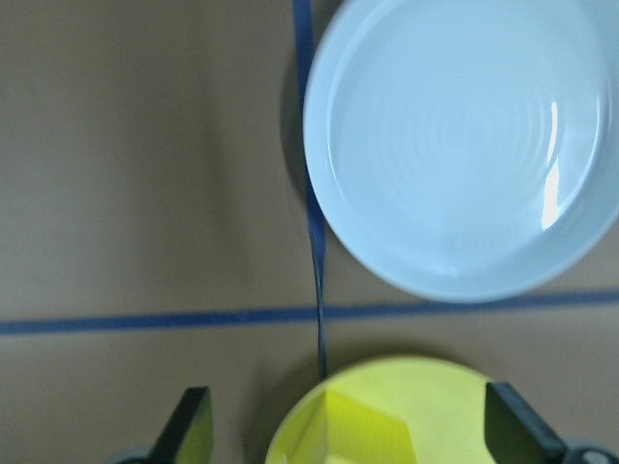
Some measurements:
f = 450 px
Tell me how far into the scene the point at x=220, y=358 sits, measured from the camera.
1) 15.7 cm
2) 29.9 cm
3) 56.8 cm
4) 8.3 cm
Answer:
2
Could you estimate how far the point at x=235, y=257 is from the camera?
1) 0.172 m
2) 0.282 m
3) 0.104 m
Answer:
2
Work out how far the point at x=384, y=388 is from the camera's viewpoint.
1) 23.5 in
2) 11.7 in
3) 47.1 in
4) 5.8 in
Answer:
2
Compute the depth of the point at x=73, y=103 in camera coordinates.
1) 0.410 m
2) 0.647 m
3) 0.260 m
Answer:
3
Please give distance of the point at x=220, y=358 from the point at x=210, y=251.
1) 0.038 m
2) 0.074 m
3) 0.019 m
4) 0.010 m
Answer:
2
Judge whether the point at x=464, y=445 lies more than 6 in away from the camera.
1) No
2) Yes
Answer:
2
